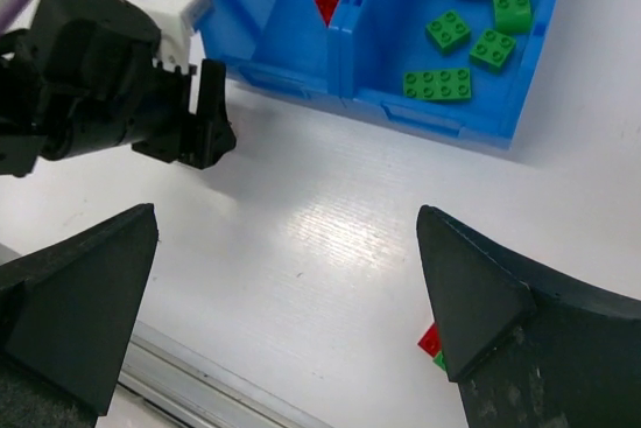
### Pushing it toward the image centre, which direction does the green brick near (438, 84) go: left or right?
left

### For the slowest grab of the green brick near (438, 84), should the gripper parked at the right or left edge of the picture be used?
left

